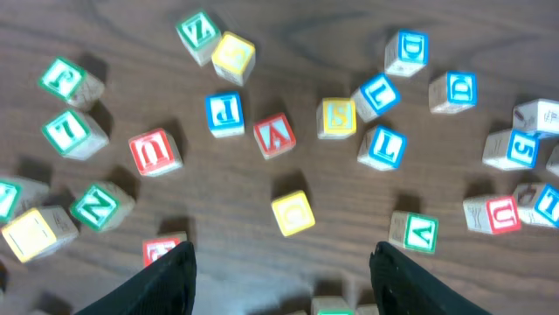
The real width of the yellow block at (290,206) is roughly 1.2 in.
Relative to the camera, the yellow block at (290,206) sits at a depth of 9.5 in.
